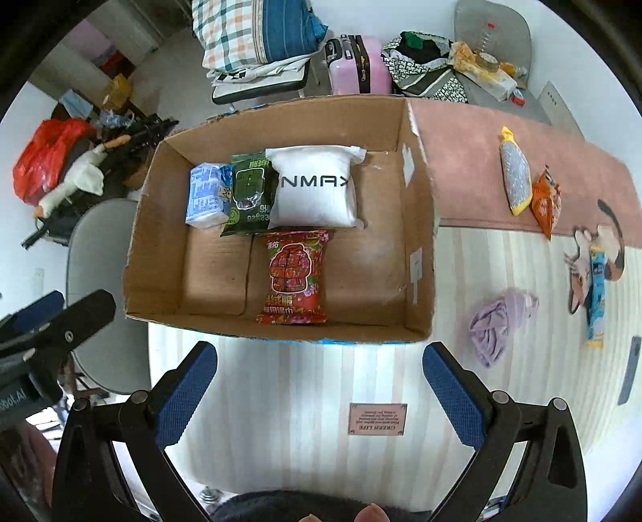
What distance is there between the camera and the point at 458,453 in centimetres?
23.9

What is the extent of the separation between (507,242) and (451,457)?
31.4 cm

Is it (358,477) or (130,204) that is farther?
(130,204)

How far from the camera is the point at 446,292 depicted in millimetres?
281

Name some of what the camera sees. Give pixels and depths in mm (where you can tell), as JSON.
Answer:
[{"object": "blue tube-shaped packet", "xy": [596, 297]}, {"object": "cardboard box", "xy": [417, 225], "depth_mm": 232}, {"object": "red pack", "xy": [295, 277], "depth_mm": 274}, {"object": "crumpled lilac cloth", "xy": [498, 325], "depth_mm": 237}, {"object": "small orange bag", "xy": [546, 201]}, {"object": "silver-and-yellow pack", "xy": [514, 177], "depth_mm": 251}]

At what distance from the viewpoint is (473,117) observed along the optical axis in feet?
0.99

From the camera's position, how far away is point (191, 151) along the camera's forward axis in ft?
1.01

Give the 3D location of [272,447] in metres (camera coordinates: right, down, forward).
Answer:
(-0.067, 0.253, 0.290)

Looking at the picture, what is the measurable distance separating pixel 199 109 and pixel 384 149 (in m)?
1.82

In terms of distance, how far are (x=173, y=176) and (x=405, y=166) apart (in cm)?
32.8

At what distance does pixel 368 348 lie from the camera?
289 mm

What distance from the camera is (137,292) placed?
25.7 cm

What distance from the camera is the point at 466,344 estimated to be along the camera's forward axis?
0.873ft

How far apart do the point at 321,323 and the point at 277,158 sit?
21.1 centimetres

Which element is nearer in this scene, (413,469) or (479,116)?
(413,469)

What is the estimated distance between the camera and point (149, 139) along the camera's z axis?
1.25 m

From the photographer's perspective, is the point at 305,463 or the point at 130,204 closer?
the point at 305,463

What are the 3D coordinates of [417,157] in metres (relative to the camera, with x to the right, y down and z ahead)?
(0.098, -0.114, 0.212)
